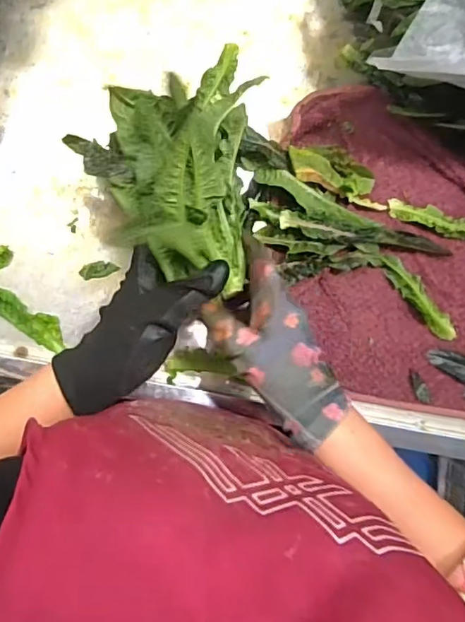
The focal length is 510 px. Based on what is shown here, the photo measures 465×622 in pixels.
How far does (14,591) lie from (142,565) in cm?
5.1

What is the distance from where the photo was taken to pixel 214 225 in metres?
0.410

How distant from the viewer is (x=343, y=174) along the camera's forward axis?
1.695 ft

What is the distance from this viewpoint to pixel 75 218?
480 mm

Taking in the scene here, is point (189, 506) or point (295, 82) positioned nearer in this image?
point (189, 506)

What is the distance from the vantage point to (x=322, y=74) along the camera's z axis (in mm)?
512

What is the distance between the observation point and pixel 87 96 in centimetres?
47.2

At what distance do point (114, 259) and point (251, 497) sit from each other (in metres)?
0.276

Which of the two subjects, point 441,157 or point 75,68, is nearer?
point 75,68

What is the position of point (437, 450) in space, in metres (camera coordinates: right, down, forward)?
(0.184, 0.119, 0.558)

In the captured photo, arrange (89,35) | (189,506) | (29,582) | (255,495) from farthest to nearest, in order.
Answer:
1. (89,35)
2. (255,495)
3. (189,506)
4. (29,582)

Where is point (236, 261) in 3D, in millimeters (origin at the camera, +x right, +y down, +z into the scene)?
(1, -44, 426)

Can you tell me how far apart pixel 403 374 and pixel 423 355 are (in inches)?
1.04

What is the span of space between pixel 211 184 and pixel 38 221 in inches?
7.65

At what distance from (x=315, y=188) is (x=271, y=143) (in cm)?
6.0

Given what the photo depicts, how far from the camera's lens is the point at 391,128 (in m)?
0.511

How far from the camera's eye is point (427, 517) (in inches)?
15.35

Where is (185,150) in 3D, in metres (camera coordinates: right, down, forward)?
(-0.034, -0.117, 0.357)

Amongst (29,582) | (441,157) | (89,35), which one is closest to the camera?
(29,582)

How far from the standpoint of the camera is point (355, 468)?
0.394 m

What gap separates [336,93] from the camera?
503 millimetres

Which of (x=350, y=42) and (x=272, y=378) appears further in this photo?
(x=350, y=42)

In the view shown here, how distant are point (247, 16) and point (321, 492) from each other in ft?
1.421
